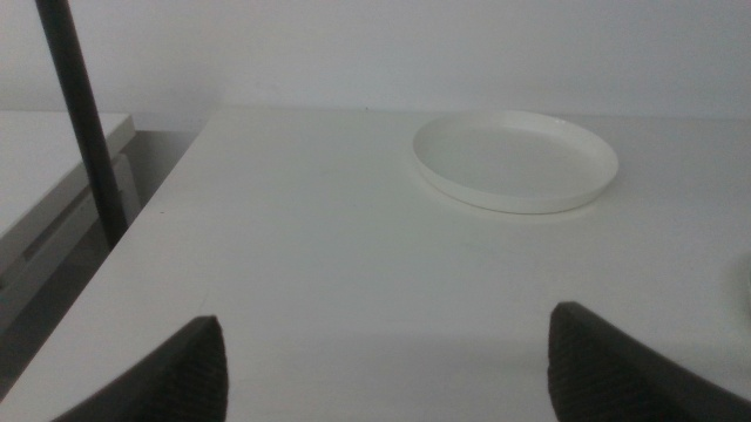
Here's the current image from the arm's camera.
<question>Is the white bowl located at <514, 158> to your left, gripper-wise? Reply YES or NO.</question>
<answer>NO</answer>
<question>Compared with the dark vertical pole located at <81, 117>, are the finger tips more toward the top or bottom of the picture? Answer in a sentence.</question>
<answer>The finger tips are nearer the bottom of the picture than the dark vertical pole located at <81, 117>.</answer>
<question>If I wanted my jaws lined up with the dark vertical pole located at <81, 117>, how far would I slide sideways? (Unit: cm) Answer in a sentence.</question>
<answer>I need to move sideways to line up with the dark vertical pole located at <81, 117>, and the move is 21.4 centimetres to the left.</answer>
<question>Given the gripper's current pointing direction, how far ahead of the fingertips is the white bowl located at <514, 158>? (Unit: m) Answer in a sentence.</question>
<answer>Along where the gripper points, the separation between its tips and the white bowl located at <514, 158> is 0.398 metres.</answer>
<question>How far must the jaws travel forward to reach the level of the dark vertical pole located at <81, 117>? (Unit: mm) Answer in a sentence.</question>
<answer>Only counting the approach direction, the dark vertical pole located at <81, 117> is forward of the fingertip plane by 285 millimetres.</answer>
